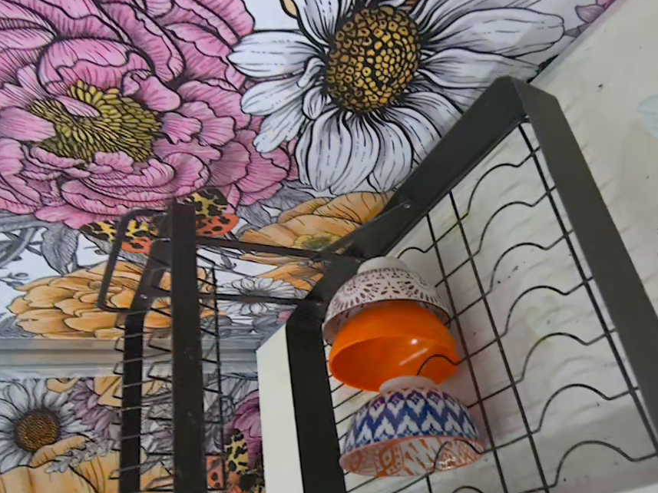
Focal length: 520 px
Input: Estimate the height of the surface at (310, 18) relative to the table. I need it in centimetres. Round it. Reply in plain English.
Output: Its height is 19 cm.
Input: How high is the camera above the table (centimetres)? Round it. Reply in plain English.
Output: It's 33 cm up.
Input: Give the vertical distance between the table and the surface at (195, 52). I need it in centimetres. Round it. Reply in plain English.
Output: It's 25 cm up.
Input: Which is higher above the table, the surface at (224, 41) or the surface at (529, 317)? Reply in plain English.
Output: It's the surface at (224, 41).
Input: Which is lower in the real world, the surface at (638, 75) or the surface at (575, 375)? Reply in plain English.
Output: It's the surface at (638, 75).
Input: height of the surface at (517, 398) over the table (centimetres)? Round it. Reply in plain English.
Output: It's 2 cm up.
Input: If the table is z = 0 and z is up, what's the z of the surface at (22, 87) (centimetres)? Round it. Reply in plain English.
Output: Its height is 35 cm.
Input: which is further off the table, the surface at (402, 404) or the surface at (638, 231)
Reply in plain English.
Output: It's the surface at (402, 404).
